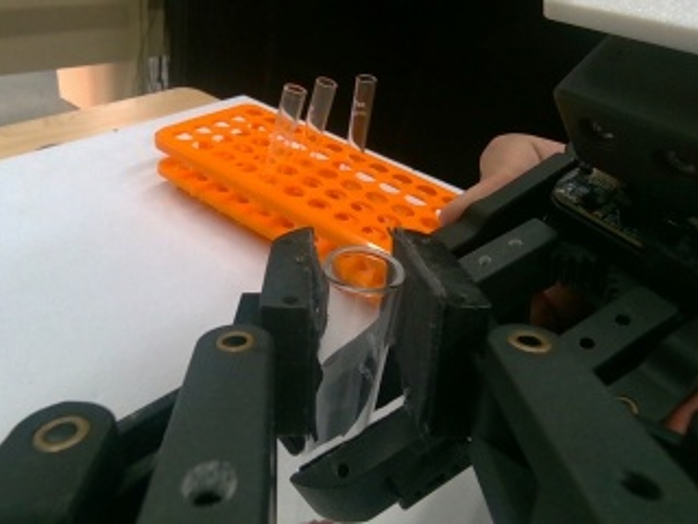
depth from camera for the spot at pixel (679, 60)

4.1 inches

If I'm looking through this camera, how far away is the spot at pixel (42, 101)?

77.5 inches

how far is the spot at pixel (42, 101) from the spot at pixel (607, 108) in real life

96.0 inches

Which has the larger distance to the camera, the spot at pixel (343, 101) or the spot at pixel (64, 282)?

the spot at pixel (343, 101)

